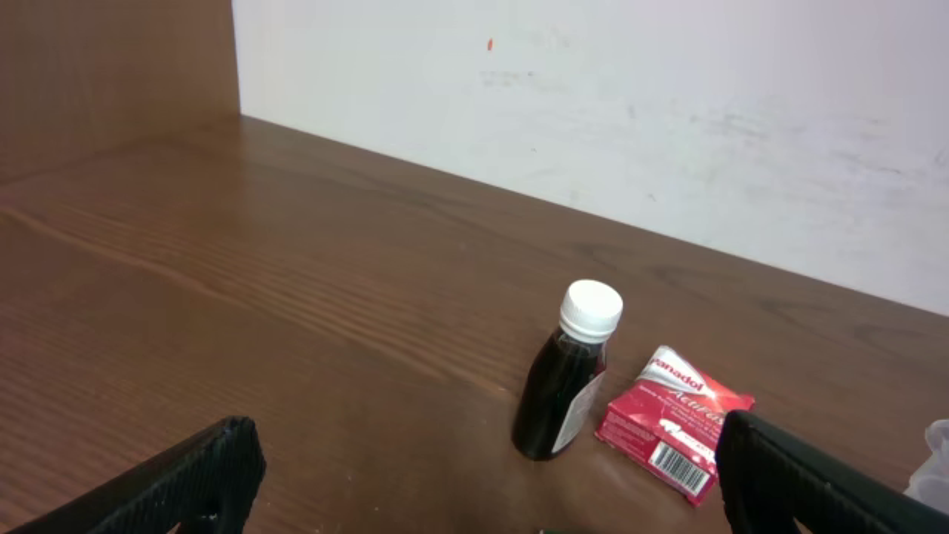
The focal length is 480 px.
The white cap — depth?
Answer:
0.241 meters
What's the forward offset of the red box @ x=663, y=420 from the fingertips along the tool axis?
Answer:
0.148 meters
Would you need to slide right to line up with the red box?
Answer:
yes
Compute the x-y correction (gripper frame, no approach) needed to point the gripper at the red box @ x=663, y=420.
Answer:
right: 0.113 meters, down: 0.137 meters
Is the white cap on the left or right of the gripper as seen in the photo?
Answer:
right
